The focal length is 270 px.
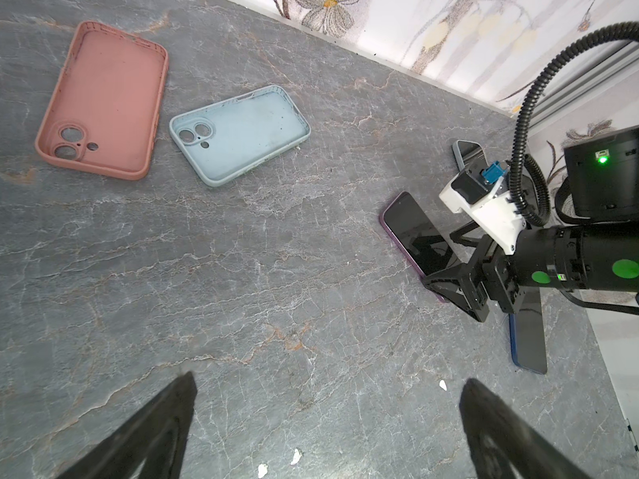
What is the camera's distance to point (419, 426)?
0.294m

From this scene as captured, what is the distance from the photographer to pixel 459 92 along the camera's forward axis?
59.7cm

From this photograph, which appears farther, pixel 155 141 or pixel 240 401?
pixel 155 141

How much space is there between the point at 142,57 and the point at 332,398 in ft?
1.239

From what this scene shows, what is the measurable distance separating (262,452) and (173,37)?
1.337ft

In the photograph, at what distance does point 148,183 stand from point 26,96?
0.112m

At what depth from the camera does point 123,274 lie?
224 mm

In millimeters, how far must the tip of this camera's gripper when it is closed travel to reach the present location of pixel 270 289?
182

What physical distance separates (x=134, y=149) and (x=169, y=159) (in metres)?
0.028

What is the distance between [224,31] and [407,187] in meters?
0.312

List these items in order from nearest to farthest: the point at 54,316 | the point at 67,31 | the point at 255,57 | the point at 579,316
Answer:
1. the point at 54,316
2. the point at 67,31
3. the point at 255,57
4. the point at 579,316

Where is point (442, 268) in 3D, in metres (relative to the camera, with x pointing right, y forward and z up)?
(0.171, 0.367, -0.038)

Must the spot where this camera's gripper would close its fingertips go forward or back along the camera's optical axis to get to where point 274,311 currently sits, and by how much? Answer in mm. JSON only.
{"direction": "forward", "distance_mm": 171}

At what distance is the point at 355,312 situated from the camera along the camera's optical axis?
0.302 metres

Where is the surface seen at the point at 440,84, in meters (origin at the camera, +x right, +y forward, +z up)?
(0.264, 0.569, 0.315)

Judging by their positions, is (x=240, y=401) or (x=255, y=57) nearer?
(x=240, y=401)

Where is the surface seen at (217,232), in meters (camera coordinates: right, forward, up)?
(-0.099, 0.265, 0.006)

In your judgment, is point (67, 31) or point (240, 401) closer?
point (240, 401)

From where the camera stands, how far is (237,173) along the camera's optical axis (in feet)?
0.925

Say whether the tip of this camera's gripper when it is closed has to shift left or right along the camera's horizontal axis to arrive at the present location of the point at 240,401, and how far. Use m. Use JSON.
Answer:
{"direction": "left", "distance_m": 0.069}

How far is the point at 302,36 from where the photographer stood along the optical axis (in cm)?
39.7

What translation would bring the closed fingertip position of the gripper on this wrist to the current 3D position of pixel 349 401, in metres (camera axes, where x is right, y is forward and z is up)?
(0.029, 0.175, -0.102)

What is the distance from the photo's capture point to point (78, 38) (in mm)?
258

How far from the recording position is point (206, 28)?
0.329 m

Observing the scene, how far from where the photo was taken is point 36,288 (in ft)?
0.658

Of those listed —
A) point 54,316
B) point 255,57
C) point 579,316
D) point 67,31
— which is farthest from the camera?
point 579,316

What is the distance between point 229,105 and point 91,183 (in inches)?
6.09
